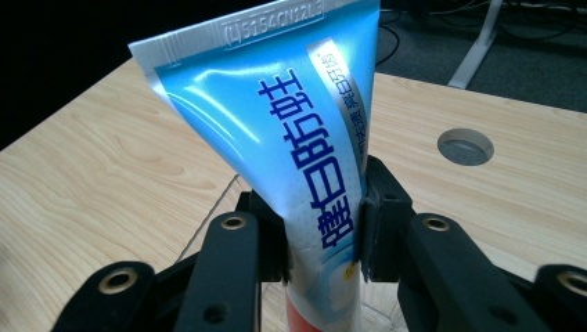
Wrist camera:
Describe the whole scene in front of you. My black gripper is closed around a blue and white tube with large dark blue Chinese characters on it, held with its flat crimped end up. Behind it is a light wood-grain desk with a round hole in it, and something clear and transparent sits around the lower part of the tube. Beyond the desk I can see a dark floor with some cables and a pale metal leg.
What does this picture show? It shows a blue and white tube with Chinese lettering held between black gripper fingers over a light wooden desk.
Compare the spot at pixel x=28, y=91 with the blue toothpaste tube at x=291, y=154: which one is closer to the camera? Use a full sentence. Of the spot at pixel x=28, y=91 and the blue toothpaste tube at x=291, y=154, the lower depth value goes to the blue toothpaste tube at x=291, y=154.
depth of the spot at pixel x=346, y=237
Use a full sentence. The spot at pixel x=346, y=237 appears at a camera distance of 84 millimeters.
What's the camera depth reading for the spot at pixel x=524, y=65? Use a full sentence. The camera sees the spot at pixel x=524, y=65 at a depth of 1227 millimeters.
